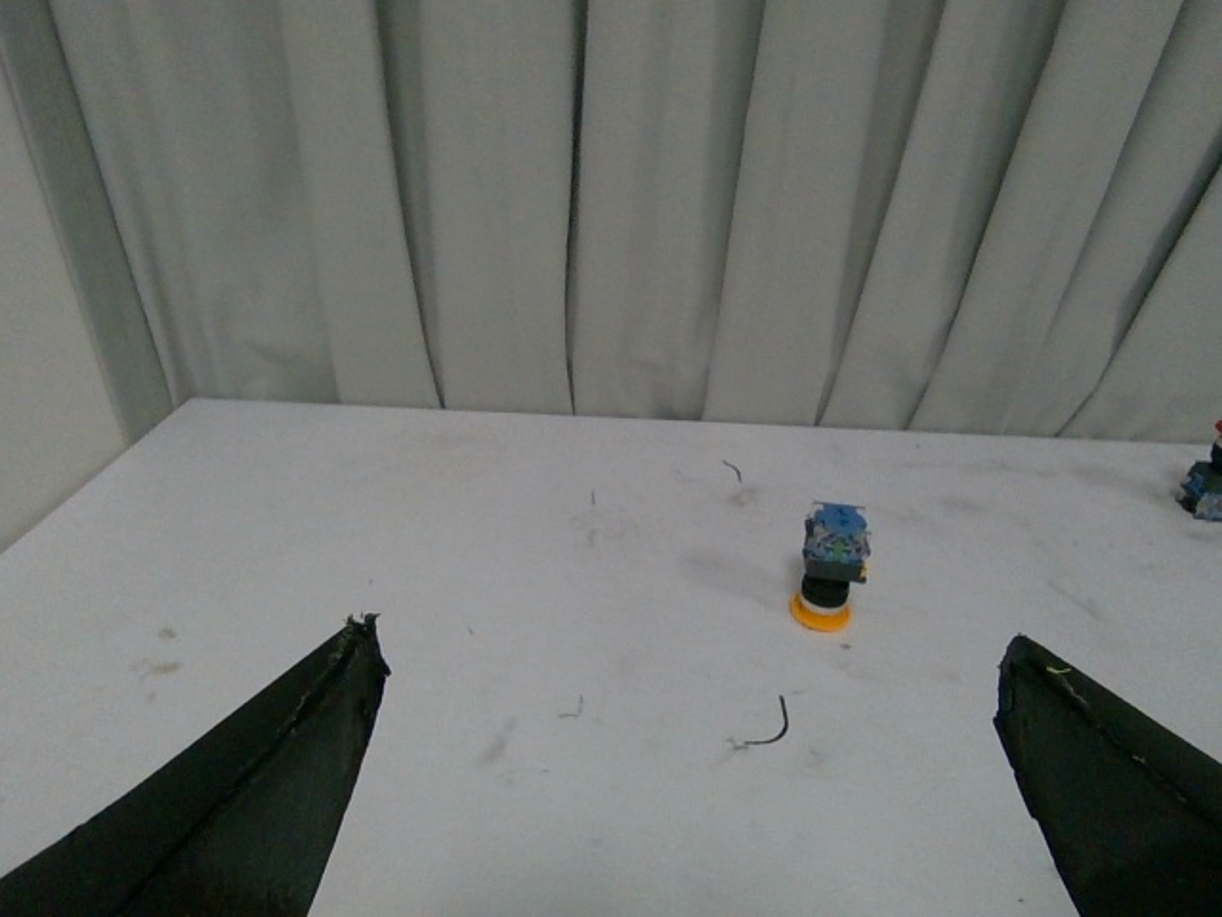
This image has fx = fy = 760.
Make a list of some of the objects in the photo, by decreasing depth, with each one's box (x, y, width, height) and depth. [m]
- gray curtain: [0, 0, 1222, 439]; 0.586 m
- small blue toy: [790, 502, 81, 130]; 0.445 m

